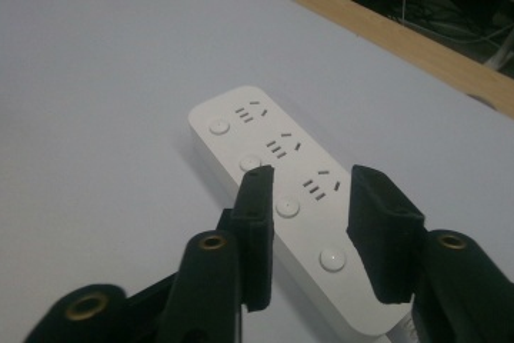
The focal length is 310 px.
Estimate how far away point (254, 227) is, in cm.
7.1
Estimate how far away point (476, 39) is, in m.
1.597
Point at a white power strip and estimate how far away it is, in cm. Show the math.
Pixel: (247, 135)
Edges: (222, 94), (395, 325)
Span in the image = √((395 − 222)² + (325 − 94)²) = 289 px
Physical span ≈ 19.8 cm
Depth = focal length × physical span / span in the image = 310 × 19.8 / 289 = 21.2 cm
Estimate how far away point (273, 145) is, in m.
0.223
